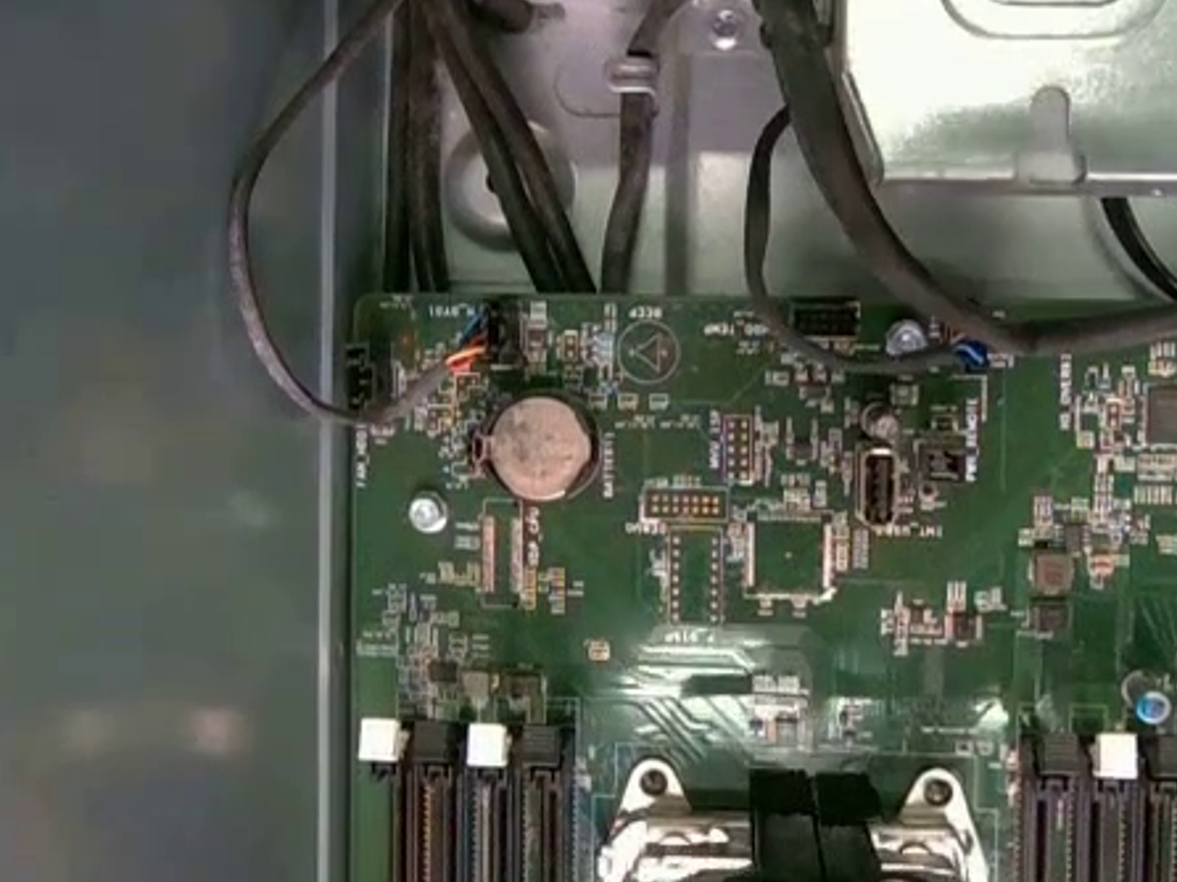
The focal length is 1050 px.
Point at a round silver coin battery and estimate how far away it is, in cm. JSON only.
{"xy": [542, 444], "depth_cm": 20.2}
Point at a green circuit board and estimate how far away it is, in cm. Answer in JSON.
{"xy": [946, 598], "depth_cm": 20.4}
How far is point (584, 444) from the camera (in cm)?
20.1
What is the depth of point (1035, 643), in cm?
20.3
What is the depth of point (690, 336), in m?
0.21
